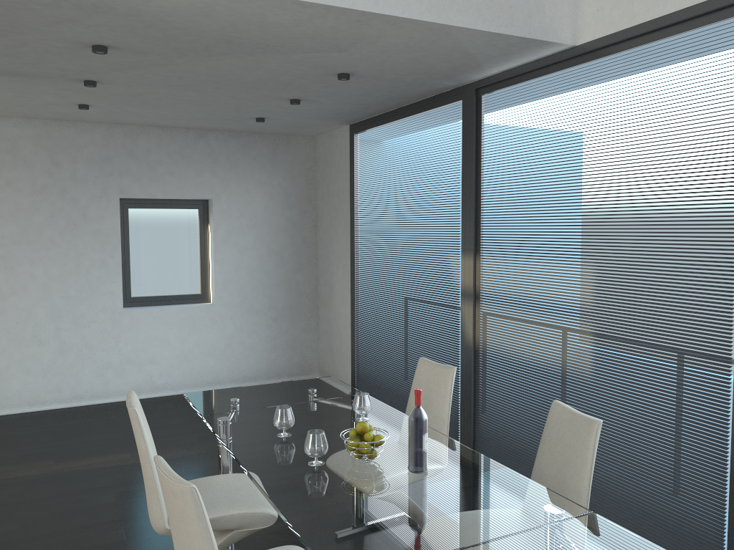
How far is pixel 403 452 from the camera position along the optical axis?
2705 millimetres

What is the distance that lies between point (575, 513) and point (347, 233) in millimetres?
4490

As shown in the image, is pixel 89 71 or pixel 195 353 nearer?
pixel 89 71

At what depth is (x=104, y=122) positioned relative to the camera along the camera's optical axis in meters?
6.03

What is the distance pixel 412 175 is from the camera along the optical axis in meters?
5.20

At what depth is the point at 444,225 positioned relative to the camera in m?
4.82

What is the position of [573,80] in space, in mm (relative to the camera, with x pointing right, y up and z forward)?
(1159, 1094, 3575)

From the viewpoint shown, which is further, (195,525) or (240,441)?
(240,441)

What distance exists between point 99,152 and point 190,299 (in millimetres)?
1721

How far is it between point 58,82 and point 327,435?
3173 mm

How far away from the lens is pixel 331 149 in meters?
6.63

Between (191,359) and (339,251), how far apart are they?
74.6 inches

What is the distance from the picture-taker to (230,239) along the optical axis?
6.67 meters

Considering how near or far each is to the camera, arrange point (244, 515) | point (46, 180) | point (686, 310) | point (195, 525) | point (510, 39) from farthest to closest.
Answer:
point (46, 180) > point (510, 39) > point (686, 310) > point (244, 515) > point (195, 525)

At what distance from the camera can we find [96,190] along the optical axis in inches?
239

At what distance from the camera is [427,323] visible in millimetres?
5083

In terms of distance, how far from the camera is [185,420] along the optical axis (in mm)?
5638

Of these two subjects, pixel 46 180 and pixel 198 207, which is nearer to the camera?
pixel 46 180

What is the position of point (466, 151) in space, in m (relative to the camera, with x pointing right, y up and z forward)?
(0.71, 0.87, 4.49)

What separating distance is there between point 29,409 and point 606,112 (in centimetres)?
551

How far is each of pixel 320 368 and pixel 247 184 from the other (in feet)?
7.15

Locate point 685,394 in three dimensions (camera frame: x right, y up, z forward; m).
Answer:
(1.50, -0.56, 3.00)

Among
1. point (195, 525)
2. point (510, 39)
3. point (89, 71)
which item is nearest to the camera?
point (195, 525)
